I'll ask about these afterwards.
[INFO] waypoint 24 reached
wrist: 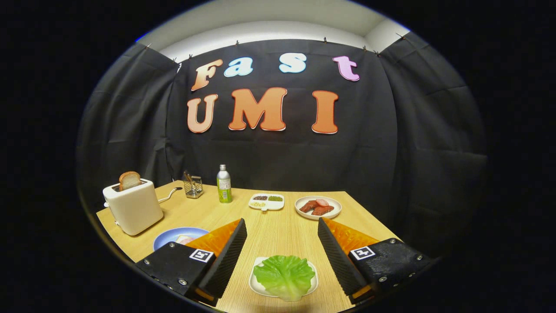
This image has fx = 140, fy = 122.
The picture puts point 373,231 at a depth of 36.6 cm.
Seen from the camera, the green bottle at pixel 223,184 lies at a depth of 59.9 cm.
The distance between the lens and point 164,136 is 89.6 cm.
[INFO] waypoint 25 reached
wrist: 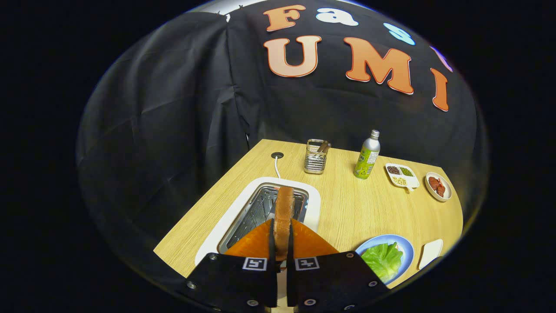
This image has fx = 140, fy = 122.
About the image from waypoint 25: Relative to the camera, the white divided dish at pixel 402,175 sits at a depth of 44.3 cm.
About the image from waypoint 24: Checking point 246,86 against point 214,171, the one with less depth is point 246,86.
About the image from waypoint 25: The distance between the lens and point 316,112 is 72.1 cm.
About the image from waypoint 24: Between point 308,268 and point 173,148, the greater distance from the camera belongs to point 173,148.
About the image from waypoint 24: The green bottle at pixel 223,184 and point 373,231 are 64.9 cm apart.
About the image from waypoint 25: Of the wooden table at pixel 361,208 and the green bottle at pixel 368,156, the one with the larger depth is the green bottle.
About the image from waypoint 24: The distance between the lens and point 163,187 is 66.2 cm.
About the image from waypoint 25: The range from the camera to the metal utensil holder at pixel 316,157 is 50.1 cm.
